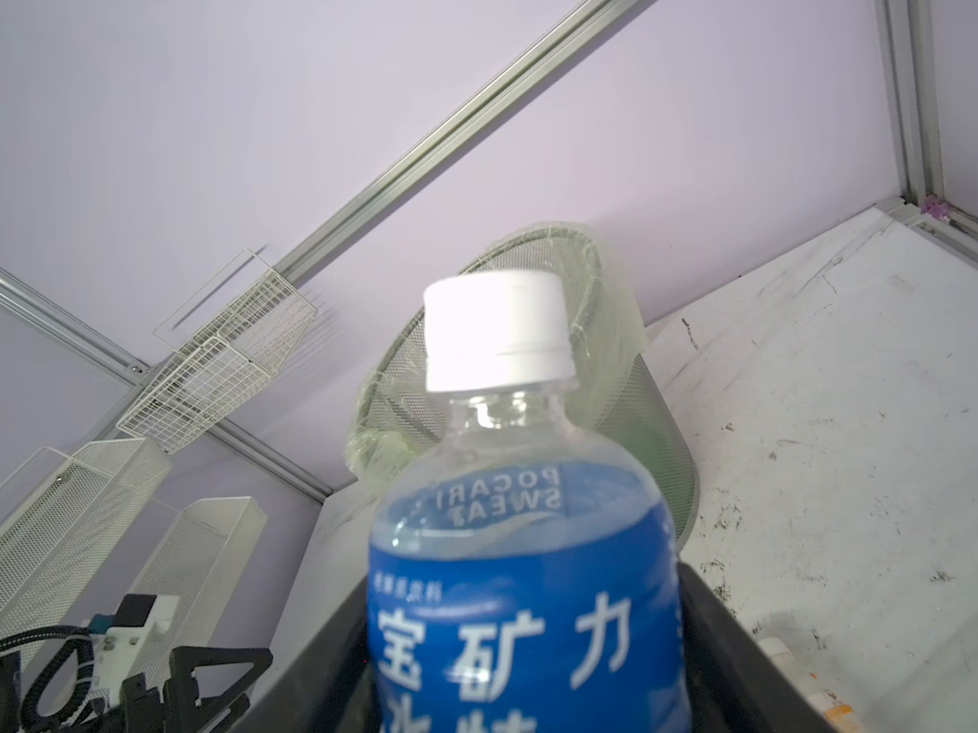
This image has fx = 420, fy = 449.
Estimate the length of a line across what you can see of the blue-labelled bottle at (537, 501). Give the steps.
True size ≈ 5.0 cm
Opposite edges: (383, 501), (663, 501)
Size in the image = 663 - 383 = 280 px
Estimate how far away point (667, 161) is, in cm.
56.6
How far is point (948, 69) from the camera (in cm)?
45.4
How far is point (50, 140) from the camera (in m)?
0.533
